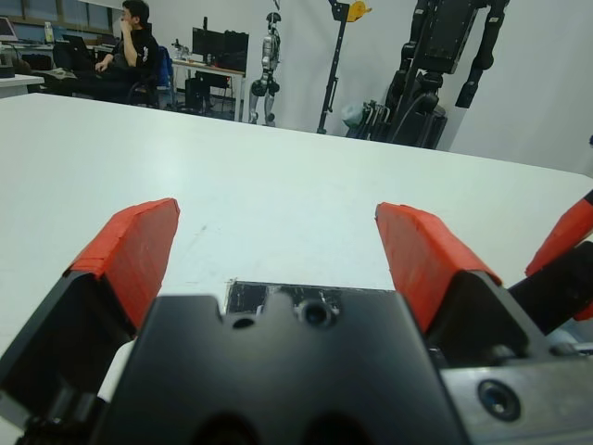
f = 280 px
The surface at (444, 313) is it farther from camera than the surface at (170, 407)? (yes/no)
Yes.

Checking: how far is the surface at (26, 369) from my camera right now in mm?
Roughly 54 mm.

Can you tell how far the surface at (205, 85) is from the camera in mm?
Roughly 2843 mm.

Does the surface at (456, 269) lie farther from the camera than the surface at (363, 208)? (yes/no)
No.

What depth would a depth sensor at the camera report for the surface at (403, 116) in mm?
Roughly 1717 mm.

